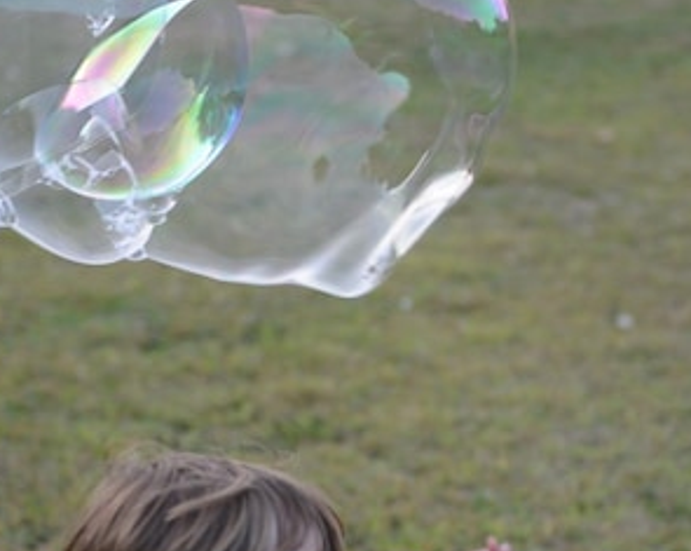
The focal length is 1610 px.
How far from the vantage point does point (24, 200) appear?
9.78ft

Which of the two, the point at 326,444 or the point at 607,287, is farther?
the point at 607,287

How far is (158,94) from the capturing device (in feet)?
9.49

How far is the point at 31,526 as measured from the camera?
4.26 m

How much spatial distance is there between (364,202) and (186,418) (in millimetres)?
1981

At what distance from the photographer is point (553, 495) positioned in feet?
14.4

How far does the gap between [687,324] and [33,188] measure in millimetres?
3182

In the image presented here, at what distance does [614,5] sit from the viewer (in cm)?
1167

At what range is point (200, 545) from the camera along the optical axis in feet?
6.88

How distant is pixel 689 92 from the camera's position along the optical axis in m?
9.03

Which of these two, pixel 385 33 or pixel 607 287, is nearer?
pixel 385 33

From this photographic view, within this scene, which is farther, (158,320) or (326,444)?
(158,320)

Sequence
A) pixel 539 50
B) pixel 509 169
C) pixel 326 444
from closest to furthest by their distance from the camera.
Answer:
1. pixel 326 444
2. pixel 509 169
3. pixel 539 50

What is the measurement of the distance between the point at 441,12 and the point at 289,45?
28 centimetres

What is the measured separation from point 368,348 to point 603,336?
2.64 feet

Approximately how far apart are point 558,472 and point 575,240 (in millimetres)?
2206

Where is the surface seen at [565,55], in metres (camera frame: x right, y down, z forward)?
(1.37, -1.36, 10.13)

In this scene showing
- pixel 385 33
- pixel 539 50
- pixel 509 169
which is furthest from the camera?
pixel 539 50

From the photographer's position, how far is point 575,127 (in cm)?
839

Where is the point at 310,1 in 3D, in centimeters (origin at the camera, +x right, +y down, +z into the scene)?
(-6, -49, 292)

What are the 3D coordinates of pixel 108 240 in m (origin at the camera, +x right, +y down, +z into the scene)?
(-0.43, -0.06, 2.96)

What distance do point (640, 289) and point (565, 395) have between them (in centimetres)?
105

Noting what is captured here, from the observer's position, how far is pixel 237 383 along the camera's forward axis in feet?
16.9
